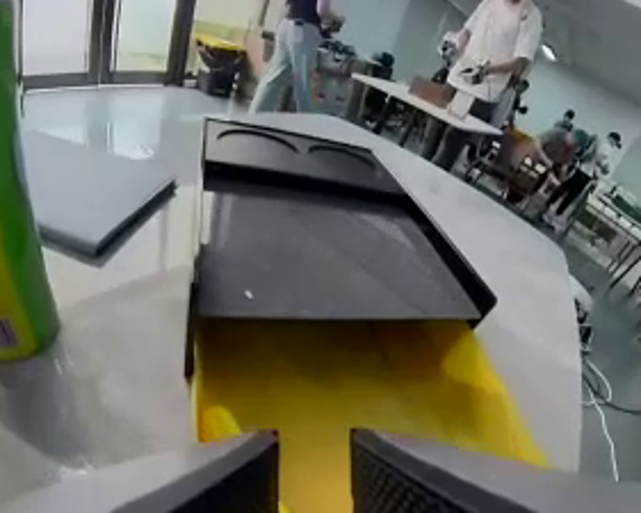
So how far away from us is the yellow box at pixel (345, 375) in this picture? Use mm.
232 millimeters from the camera.

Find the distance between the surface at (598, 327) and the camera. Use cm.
It's about 185.7 centimeters away.

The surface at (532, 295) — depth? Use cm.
42.0 centimeters from the camera.

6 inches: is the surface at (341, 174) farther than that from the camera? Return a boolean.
true

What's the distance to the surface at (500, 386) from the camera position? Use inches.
Its depth is about 8.1 inches.

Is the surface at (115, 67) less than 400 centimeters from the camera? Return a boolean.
true

